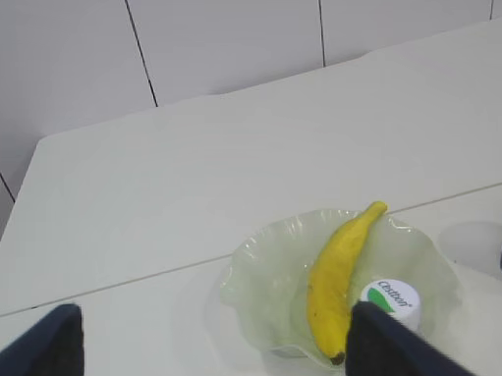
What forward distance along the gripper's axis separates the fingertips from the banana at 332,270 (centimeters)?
Still 33.1 cm.

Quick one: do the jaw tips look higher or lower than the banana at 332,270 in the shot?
The jaw tips are lower in the shot.

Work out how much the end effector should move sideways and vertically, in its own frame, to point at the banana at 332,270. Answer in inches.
Move the gripper 4.9 in right and 6.2 in down.

